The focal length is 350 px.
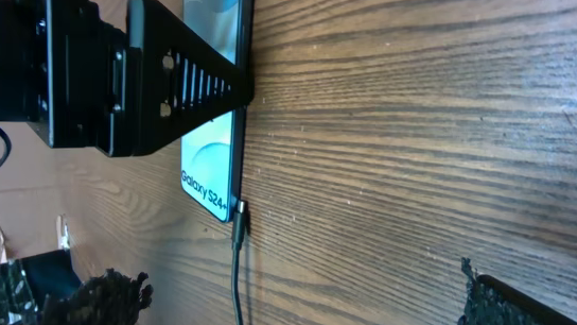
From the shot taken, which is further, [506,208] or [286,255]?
[286,255]

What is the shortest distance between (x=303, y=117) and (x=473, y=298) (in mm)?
116

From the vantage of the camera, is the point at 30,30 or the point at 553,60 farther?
the point at 30,30

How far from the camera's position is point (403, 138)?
138 millimetres

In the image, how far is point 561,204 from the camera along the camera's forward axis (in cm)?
10.1

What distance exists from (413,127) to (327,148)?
47mm

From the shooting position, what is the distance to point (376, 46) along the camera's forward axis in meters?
0.14

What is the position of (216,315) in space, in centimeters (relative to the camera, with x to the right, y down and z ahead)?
(-5.9, 12.7, 28.5)

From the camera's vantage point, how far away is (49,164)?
0.79m

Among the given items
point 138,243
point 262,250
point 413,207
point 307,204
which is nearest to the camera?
point 413,207

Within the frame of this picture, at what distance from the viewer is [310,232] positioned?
18.7cm

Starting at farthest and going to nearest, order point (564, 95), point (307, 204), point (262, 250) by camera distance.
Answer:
point (262, 250) > point (307, 204) > point (564, 95)

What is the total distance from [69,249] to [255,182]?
78.7cm

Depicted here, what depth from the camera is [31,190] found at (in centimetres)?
77.2

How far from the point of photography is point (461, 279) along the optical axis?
12.7 centimetres

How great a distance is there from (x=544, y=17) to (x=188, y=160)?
0.769 ft

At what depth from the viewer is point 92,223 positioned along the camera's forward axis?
0.59 m

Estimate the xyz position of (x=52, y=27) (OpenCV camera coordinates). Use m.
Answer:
(-0.089, -0.051, 0.133)

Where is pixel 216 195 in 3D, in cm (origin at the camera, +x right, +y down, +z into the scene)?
(-4.9, 2.3, 24.2)

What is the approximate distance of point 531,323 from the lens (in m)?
0.07

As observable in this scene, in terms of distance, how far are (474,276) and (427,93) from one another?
70 mm

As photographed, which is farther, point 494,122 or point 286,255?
point 286,255

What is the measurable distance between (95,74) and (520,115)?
161 mm
